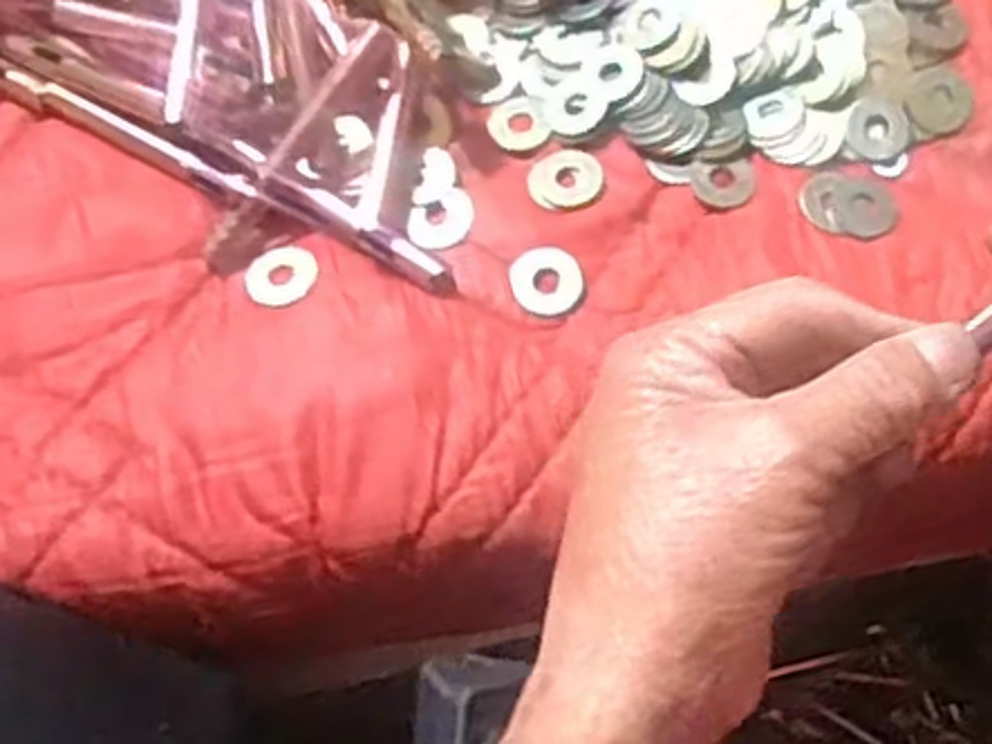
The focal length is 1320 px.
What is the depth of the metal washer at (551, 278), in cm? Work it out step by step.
Edge pixels: (508, 282), (585, 282)
Physical size ≈ 2.4 cm
Size in the image = 585 - 508 = 77 px
Depth = focal length · physical size / size in the image = 1320 · 2.4 / 77 = 41.1 cm
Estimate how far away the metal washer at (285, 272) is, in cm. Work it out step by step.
Edge pixels: (242, 275), (318, 275)
Physical size ≈ 2.3 cm
Size in the image = 318 - 242 = 76 px
Depth = focal length · physical size / size in the image = 1320 · 2.3 / 76 = 39.9 cm
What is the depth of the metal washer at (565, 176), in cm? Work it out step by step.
Edge pixels: (527, 179), (605, 179)
Physical size ≈ 2.5 cm
Size in the image = 605 - 527 = 78 px
Depth = focal length · physical size / size in the image = 1320 · 2.5 / 78 = 42.3 cm
